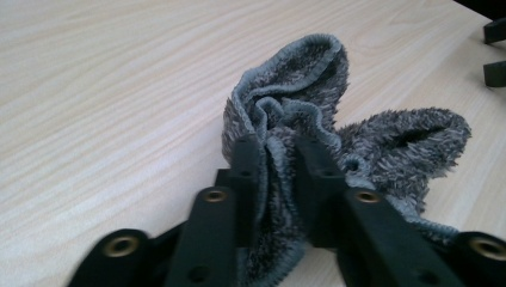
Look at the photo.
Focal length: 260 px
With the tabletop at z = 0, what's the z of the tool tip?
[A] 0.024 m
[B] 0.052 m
B
